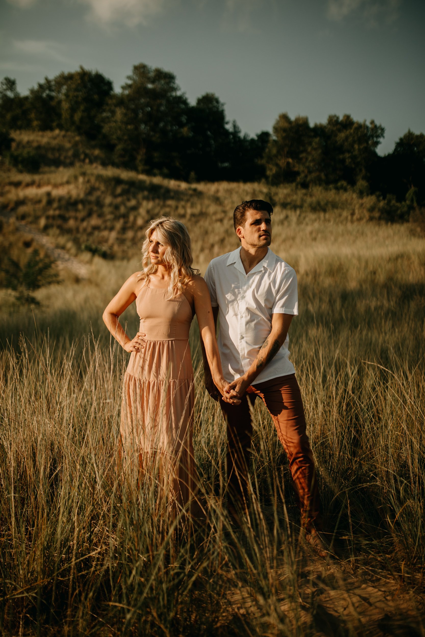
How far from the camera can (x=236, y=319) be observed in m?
2.46

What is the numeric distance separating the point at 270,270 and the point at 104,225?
20.9 metres

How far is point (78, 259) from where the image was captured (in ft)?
57.0

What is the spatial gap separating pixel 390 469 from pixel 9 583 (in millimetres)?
2455

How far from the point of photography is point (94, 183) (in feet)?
83.0

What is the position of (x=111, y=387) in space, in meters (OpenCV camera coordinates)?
(-0.81, 0.55, 2.89)

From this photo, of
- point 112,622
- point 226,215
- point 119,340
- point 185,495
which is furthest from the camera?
point 226,215

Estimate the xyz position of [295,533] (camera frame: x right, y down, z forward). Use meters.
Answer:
(0.58, 1.50, 2.51)

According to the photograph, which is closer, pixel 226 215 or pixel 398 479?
pixel 398 479

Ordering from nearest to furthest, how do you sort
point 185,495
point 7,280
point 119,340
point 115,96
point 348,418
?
point 185,495 < point 119,340 < point 348,418 < point 7,280 < point 115,96

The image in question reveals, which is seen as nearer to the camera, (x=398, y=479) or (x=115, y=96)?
(x=398, y=479)

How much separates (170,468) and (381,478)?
5.49 ft

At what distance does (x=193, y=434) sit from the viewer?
307 centimetres

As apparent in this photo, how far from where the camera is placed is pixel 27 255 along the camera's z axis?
16.4 metres

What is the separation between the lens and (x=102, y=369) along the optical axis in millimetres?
3371

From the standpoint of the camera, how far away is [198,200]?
89.3 ft

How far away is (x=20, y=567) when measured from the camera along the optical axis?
5.95 feet

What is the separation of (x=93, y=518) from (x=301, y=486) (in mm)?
1306

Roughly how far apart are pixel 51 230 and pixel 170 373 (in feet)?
63.3

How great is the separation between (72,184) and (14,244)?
937 cm

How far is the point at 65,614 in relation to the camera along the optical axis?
1.80m

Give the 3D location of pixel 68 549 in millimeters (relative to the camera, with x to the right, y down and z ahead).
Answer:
(-800, 1286, 2002)
